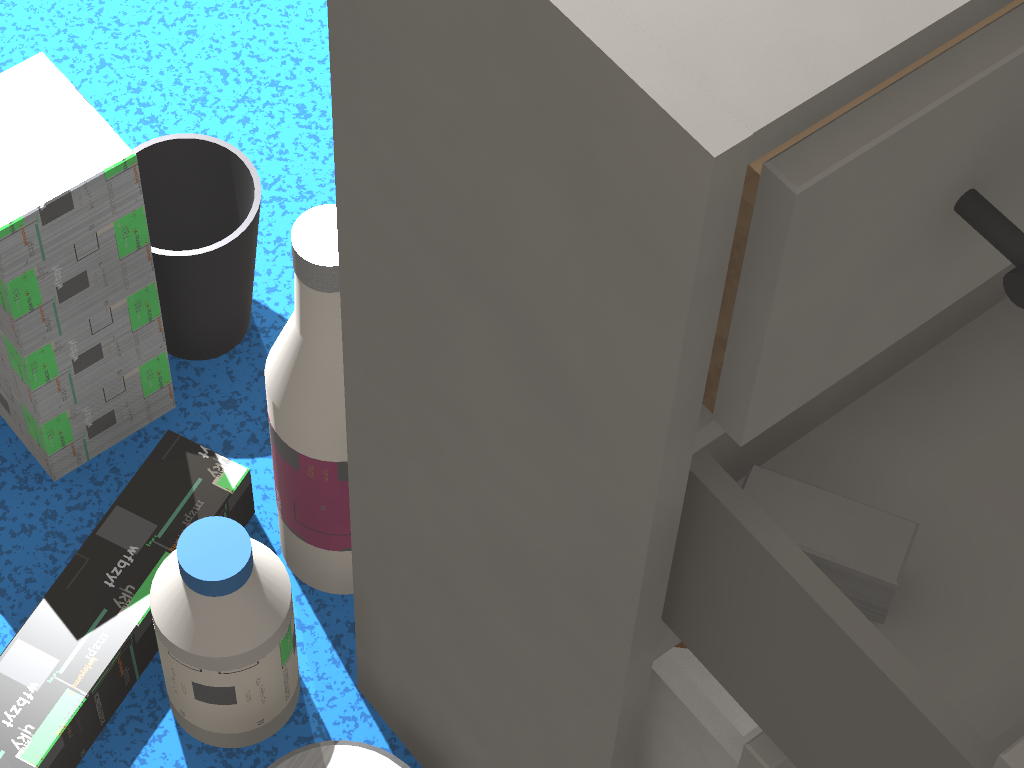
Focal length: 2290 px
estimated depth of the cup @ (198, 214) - 44 in
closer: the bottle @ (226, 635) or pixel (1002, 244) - pixel (1002, 244)
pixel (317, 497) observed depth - 39 in
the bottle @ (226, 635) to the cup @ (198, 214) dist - 10 in
